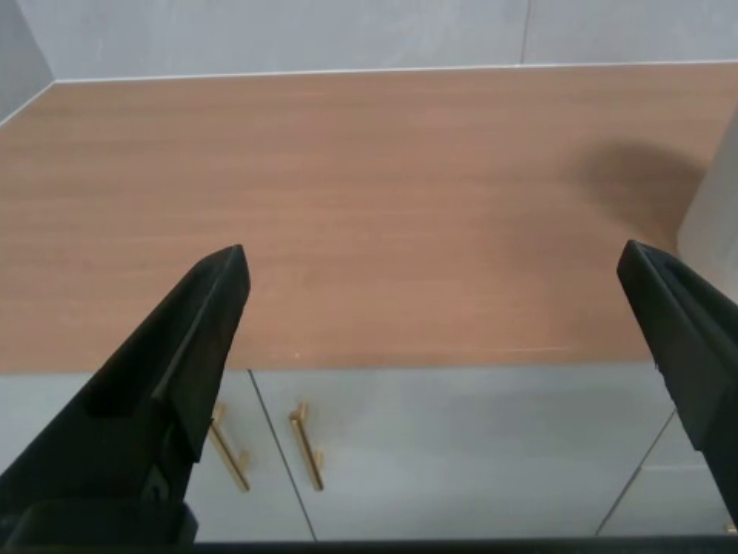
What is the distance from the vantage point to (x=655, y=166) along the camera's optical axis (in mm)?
591

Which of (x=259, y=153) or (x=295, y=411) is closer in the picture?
(x=295, y=411)

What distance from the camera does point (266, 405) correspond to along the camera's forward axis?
1.534ft

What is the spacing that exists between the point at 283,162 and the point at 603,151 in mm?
412

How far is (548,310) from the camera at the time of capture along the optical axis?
426mm

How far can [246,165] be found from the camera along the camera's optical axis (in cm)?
63.8

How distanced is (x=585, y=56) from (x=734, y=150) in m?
0.54

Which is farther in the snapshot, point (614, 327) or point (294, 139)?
point (294, 139)

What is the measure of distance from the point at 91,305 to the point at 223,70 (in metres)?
0.56

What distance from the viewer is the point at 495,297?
1.447 feet

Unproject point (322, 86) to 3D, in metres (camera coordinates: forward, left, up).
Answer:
(0.823, 0.075, 0.310)

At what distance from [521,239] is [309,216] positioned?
227 mm

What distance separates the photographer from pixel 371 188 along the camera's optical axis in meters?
0.58

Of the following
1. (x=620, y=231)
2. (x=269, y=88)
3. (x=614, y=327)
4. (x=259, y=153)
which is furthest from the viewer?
(x=269, y=88)

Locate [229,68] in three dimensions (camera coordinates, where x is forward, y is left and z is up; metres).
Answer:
(0.869, 0.236, 0.357)

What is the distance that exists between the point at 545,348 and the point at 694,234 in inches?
7.40

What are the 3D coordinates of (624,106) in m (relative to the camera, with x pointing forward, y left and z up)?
(0.723, -0.385, 0.256)

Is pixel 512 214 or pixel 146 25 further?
pixel 146 25

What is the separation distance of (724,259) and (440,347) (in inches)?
10.02

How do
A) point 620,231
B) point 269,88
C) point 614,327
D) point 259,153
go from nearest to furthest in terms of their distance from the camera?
1. point 614,327
2. point 620,231
3. point 259,153
4. point 269,88

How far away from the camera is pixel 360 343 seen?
16.15 inches

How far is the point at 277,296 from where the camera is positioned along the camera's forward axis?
0.46m

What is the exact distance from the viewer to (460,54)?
0.84 m
